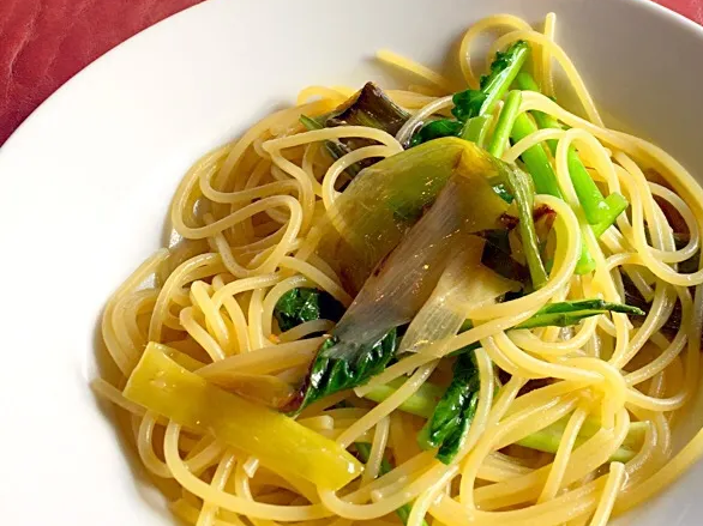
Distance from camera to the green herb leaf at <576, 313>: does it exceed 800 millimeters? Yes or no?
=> no
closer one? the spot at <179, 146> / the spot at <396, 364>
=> spot at <396, 364>
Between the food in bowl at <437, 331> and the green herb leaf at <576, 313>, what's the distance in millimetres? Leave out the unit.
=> 37
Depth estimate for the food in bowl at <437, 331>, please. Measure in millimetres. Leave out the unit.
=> 333
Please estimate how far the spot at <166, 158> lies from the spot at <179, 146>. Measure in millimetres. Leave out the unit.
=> 6
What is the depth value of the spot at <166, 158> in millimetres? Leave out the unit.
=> 382
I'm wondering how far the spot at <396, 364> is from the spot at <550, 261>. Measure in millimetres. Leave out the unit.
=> 49
